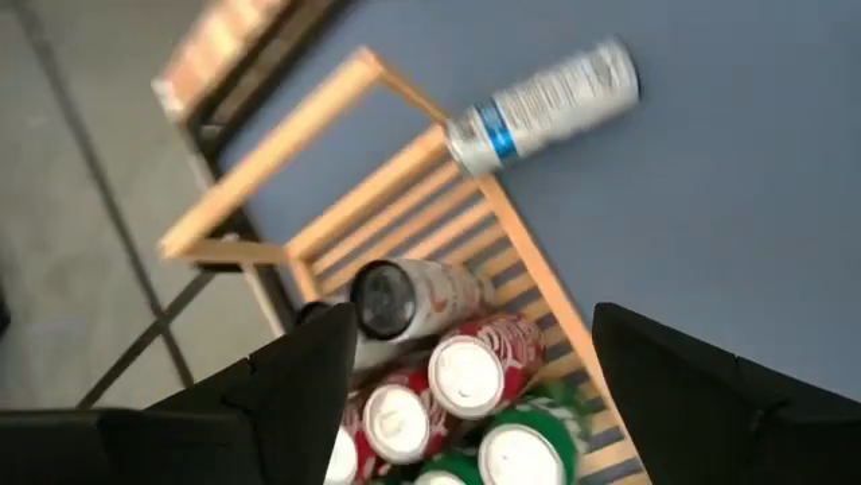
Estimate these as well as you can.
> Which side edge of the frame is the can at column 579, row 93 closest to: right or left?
right
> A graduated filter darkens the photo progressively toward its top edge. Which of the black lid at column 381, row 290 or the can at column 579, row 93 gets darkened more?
the can
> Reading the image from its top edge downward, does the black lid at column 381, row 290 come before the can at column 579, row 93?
no
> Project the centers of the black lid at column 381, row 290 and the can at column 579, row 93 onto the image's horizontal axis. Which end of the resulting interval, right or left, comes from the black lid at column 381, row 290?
left
